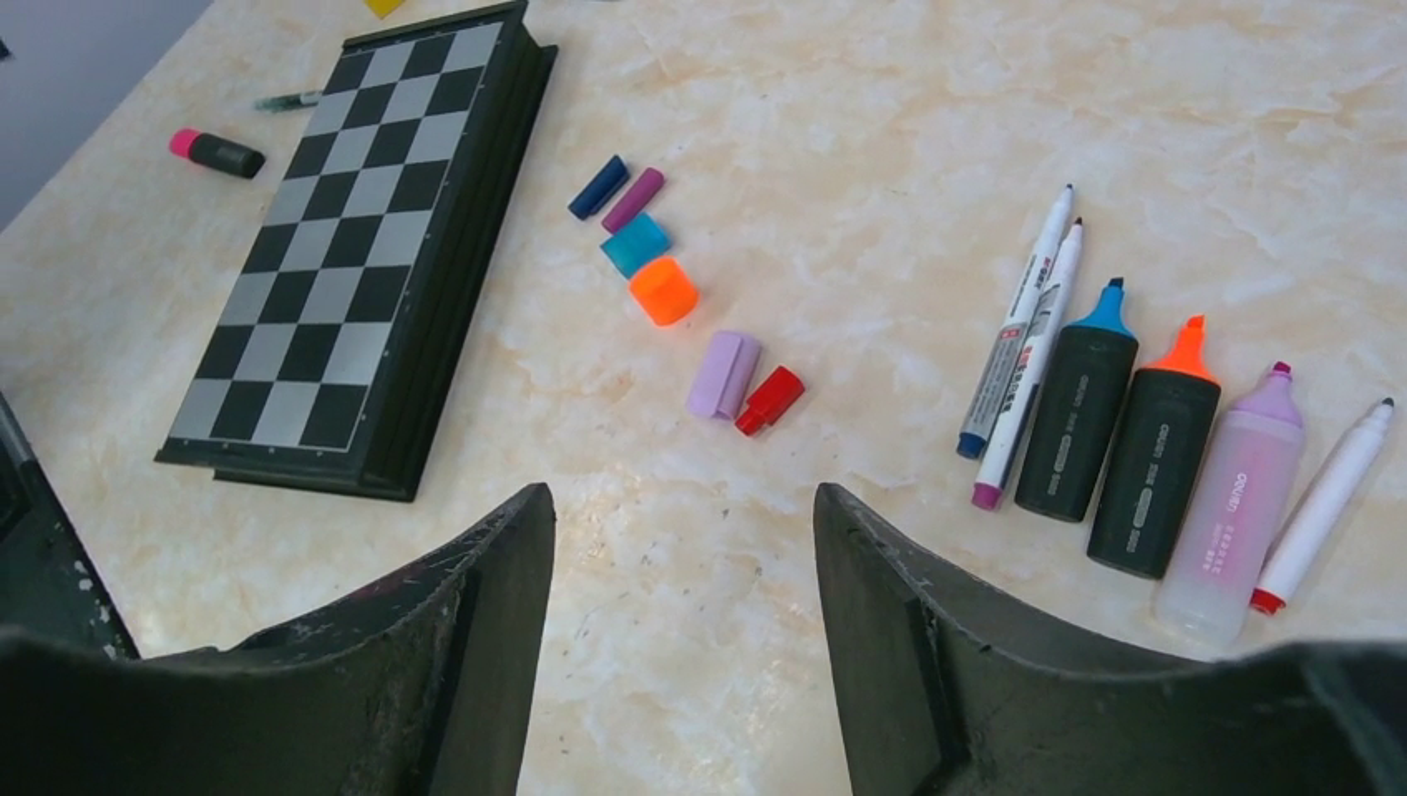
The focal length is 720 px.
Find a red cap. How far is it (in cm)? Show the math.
Location: (778, 390)
Edges: (742, 430), (794, 375)
Size in the image = √((794 - 742)² + (430 - 375)²) = 76 px
Physical size ≈ 3.3 cm
Distance = focal length · physical size / size in the image = 720 · 3.3 / 76 = 31.3 cm
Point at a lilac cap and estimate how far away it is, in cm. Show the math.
Location: (735, 349)
Edges: (709, 417), (739, 333)
Size in the image = √((739 - 709)² + (417 - 333)²) = 89 px
Physical size ≈ 4.1 cm
Distance = focal length · physical size / size in the image = 720 · 4.1 / 89 = 33.2 cm
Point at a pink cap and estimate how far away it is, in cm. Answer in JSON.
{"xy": [183, 140], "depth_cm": 57.6}
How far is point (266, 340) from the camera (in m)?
0.407
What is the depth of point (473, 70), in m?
0.438
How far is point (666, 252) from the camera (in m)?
0.379
